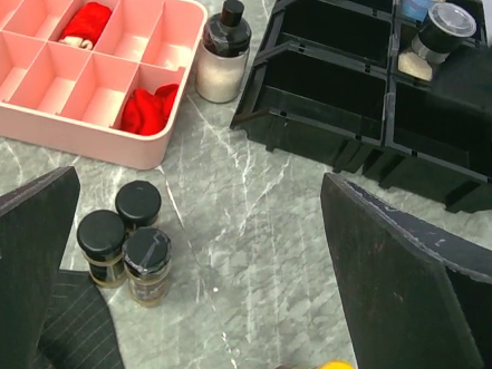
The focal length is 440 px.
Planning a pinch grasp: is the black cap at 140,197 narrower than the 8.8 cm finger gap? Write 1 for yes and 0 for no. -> 1
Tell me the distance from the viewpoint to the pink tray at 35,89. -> roughly 53.2 cm
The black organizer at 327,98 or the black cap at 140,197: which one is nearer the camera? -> the black cap
